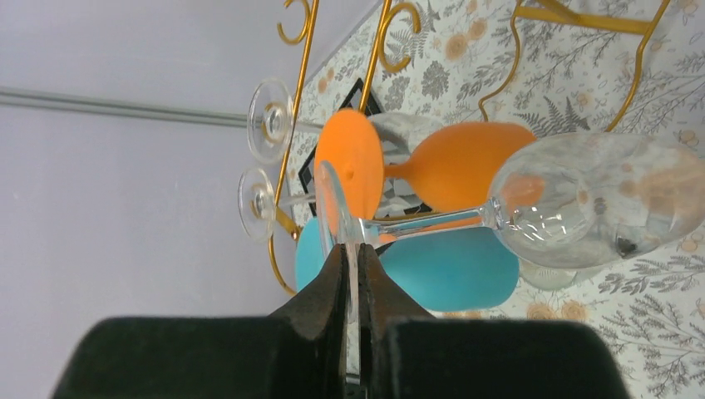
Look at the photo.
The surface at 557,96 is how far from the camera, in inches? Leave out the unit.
17.2
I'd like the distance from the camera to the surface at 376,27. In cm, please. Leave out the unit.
69.9
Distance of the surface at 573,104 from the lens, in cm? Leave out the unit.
42.5
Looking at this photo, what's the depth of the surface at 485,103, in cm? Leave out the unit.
51.7
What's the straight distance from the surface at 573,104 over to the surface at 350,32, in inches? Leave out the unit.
19.6
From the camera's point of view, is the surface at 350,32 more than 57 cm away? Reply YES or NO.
YES.
